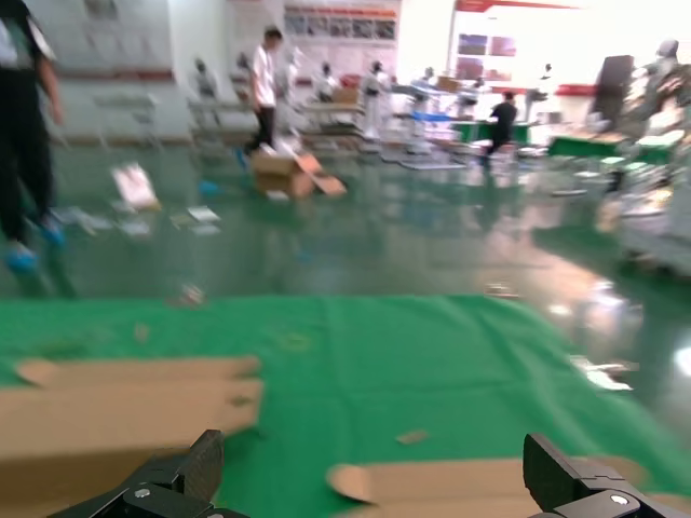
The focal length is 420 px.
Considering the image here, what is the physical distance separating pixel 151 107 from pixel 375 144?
3643 millimetres

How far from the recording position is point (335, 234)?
3.616 m

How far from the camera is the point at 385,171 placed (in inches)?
243.44

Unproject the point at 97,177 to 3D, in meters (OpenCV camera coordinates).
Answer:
(-3.018, -1.016, 5.062)

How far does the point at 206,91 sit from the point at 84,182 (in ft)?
8.854

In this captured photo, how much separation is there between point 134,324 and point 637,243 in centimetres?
366.7

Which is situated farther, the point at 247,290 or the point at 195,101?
the point at 195,101

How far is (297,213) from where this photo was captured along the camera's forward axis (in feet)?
13.563

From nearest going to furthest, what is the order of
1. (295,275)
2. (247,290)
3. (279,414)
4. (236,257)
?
(279,414) < (247,290) < (295,275) < (236,257)

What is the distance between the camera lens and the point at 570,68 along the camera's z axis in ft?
22.048

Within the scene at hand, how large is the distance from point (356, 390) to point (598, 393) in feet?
1.057

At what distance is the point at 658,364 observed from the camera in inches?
82.61

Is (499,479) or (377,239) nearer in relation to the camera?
(499,479)

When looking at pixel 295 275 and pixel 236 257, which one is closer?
pixel 295 275

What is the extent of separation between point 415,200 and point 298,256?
2.105m

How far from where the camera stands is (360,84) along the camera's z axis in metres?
6.865

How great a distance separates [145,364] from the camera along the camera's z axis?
1.899 ft

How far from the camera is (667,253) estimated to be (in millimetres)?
3025

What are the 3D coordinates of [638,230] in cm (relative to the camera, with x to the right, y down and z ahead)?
(225.3, -24.2, 324.4)

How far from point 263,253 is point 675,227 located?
9.613 ft

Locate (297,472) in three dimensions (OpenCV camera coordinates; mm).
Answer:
(-51, 214, 428)

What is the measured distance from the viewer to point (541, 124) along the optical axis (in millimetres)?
6543

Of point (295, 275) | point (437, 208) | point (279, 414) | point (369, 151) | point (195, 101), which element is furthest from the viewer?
point (369, 151)
